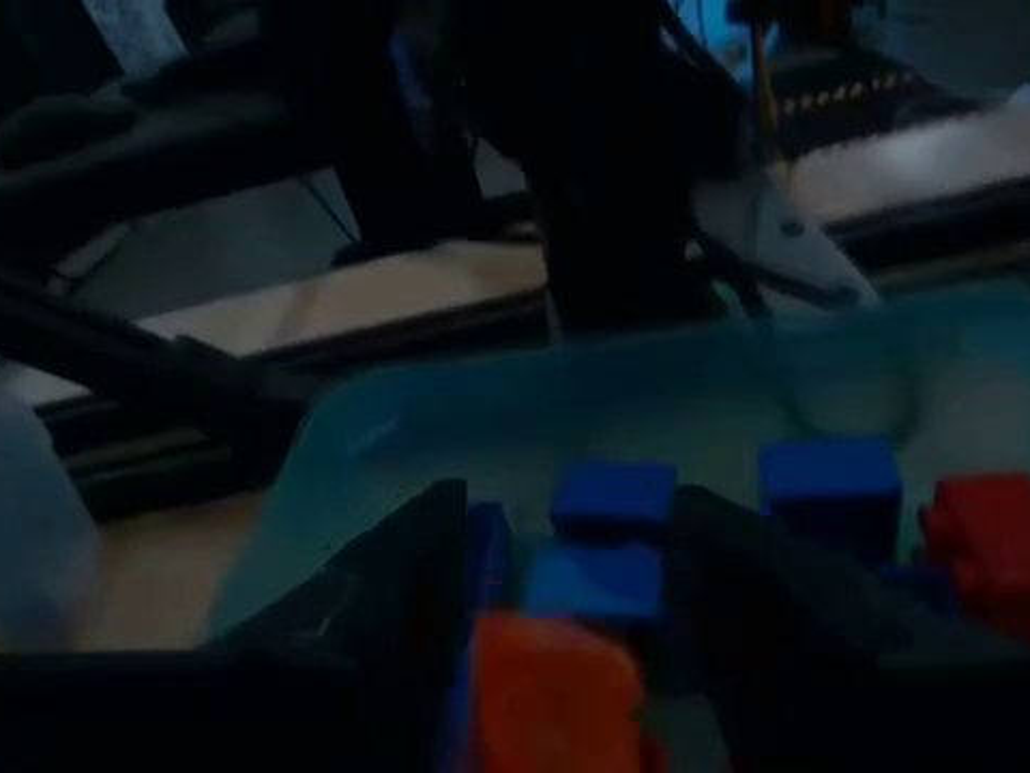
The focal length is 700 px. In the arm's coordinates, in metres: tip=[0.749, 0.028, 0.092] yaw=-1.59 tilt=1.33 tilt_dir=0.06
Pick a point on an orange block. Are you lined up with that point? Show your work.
Orange block: at (554, 688)
Going straight down, the gripper lands at: (618, 649)
Error right in the image ≈ -0.013 m
Error up in the image ≈ -0.005 m
Image right, in the arm's axes = (cos(yaw), sin(yaw)) = (cos(-1.59), sin(-1.59)) = (-0.019, -1.000)
Image up, in the arm's axes = (-sin(yaw), cos(yaw)) = (1.000, -0.019)
Move = error right × image right + error up × image up = -0.013 × (-0.019, -1.000) + (-0.005) × (1.000, -0.019) = (-0.005, 0.013) m
Target = tip + move = (0.749, 0.028) + (-0.005, 0.013) = (0.744, 0.041) m
Length of the move = √((-0.005)² + 0.013²) = 0.014 m
Lined up (within 0.02 m)? 0.014 < 0.02, so yes
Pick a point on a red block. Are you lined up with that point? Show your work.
Red block: at (1007, 546)
Going straight down, the gripper lands at: (618, 649)
Error right in the image ≈ 0.082 m
Error up in the image ≈ 0.021 m
Image right, in the arm's axes = (cos(yaw), sin(yaw)) = (cos(-1.59), sin(-1.59)) = (-0.019, -1.000)
Image up, in the arm's axes = (-sin(yaw), cos(yaw)) = (1.000, -0.019)
Move = error right × image right + error up × image up = 0.082 × (-0.019, -1.000) + 0.021 × (1.000, -0.019) = (0.019, -0.082) m
Target = tip + move = (0.749, 0.028) + (0.019, -0.082) = (0.768, -0.054) m
Length of the move = √(0.019² + (-0.082)²) = 0.084 m
Lined up (within 0.02 m)? 0.084 ≥ 0.02, so no
